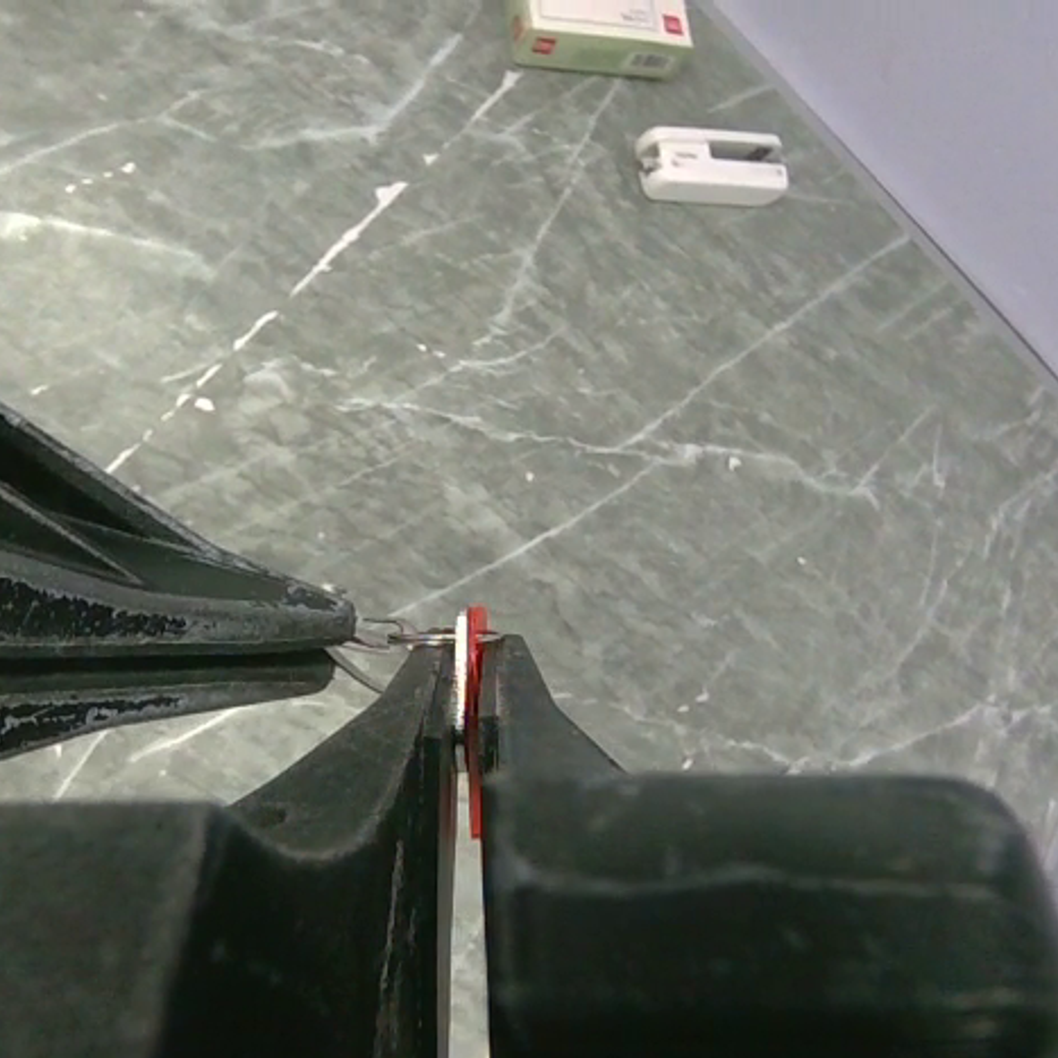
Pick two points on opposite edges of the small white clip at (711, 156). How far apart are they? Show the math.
Physical size: about 4.4 cm
Opposite edges: (709, 201), (713, 129)
Apparent size = sqrt((713 - 709)^2 + (201 - 129)^2) = 72 px
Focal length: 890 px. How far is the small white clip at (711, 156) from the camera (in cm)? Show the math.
Depth = focal length * physical size / apparent size = 890 * 4.4 / 72 = 54.4 cm
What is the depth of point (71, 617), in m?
0.123
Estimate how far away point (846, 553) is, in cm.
58.2
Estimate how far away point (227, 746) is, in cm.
42.2
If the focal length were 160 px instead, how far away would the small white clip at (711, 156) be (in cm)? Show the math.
Depth = focal length * physical size / apparent size = 160 * 4.4 / 72 = 9.8 cm
